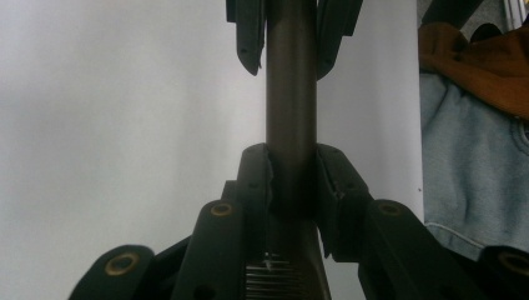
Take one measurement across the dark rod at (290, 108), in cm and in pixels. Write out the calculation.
True span ≈ 1.5 cm
Endpoints: (267, 108), (315, 108)
Span in the image = 315 − 267 = 48 px
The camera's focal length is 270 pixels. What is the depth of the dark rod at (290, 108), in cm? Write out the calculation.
Depth = focal length × true span / span in the image = 270 × 1.5 / 48 = 8.4 cm
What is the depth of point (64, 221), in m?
0.156
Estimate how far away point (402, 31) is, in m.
0.208
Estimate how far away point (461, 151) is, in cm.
26.6
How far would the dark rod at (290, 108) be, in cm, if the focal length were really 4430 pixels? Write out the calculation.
Depth = focal length × true span / span in the image = 4430 × 1.5 / 48 = 138.4 cm
